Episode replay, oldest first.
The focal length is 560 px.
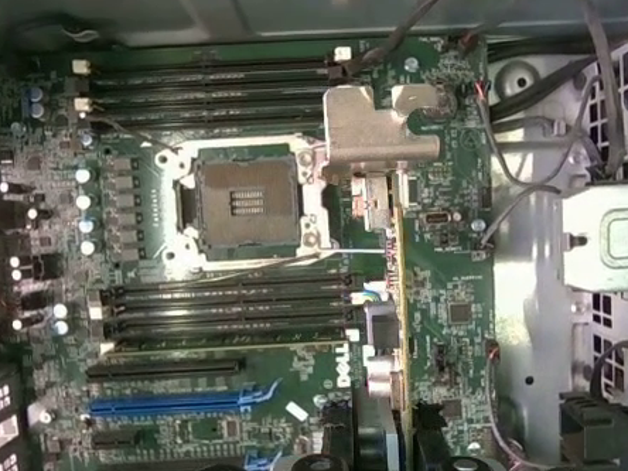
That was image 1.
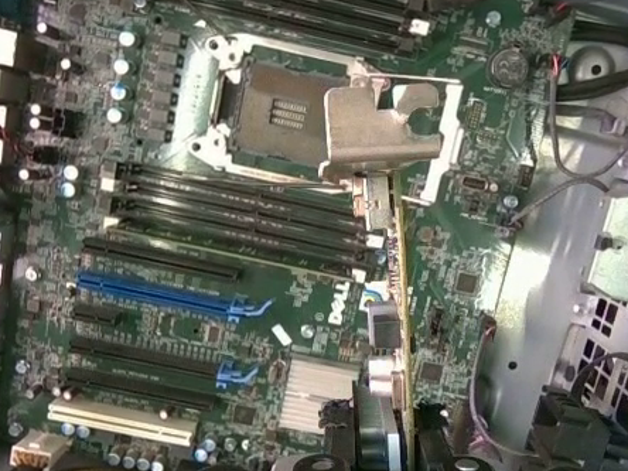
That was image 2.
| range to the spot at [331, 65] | 0.309 metres |
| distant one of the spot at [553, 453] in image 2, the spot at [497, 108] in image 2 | The spot at [497, 108] in image 2 |
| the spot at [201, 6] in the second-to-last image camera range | 0.275 metres |
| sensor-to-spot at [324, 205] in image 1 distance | 0.316 metres |
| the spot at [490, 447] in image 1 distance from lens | 0.329 metres |
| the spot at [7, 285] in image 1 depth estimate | 0.329 metres |
